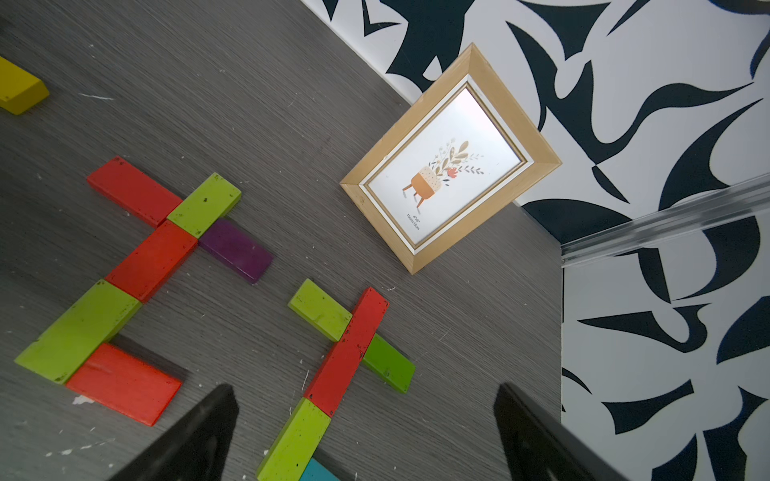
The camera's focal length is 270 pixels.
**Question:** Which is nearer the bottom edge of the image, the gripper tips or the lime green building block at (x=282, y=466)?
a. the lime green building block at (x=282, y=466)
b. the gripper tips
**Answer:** a.

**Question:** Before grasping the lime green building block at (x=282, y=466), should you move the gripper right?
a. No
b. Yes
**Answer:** a.

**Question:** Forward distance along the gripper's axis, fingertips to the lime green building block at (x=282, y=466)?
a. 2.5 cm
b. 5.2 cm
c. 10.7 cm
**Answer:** b.

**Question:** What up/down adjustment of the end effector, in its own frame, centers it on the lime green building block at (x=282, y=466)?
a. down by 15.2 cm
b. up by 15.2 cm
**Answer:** a.

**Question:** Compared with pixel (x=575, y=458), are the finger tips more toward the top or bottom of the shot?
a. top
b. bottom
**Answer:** a.

